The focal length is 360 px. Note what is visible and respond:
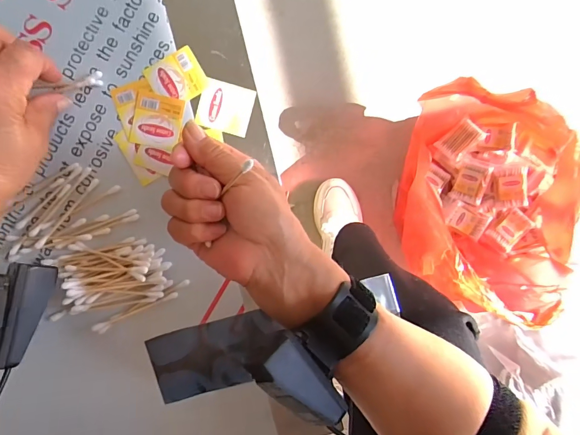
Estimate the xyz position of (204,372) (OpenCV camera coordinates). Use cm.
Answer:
(-7.5, 13.5, 31.3)

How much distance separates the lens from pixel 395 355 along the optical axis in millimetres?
231

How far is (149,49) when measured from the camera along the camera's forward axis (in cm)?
29.8

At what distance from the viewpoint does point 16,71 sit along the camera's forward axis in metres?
0.233

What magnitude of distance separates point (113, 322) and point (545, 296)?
1.999ft

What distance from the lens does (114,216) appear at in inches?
11.88

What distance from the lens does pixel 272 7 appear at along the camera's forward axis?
2.424 feet

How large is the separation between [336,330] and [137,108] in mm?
236

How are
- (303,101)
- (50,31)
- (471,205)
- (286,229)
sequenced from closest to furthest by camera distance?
(286,229) < (50,31) < (471,205) < (303,101)

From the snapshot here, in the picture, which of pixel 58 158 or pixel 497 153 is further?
pixel 497 153

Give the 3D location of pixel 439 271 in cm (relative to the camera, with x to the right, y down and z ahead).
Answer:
(24.3, 8.7, 58.4)

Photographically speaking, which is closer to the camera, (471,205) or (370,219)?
(471,205)

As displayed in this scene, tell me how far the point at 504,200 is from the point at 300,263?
588mm

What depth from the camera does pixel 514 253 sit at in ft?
2.273

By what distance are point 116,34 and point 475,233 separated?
2.122 ft

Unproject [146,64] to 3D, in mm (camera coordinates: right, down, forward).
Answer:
(-119, -127, 298)

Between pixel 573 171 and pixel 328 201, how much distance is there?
0.415 metres

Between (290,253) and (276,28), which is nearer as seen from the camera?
(290,253)

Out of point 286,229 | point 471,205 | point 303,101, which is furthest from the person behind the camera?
point 303,101

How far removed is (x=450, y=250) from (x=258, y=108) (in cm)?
43.2

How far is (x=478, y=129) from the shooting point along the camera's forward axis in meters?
0.682

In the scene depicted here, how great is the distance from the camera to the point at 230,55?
301 millimetres

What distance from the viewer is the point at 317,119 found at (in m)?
0.758
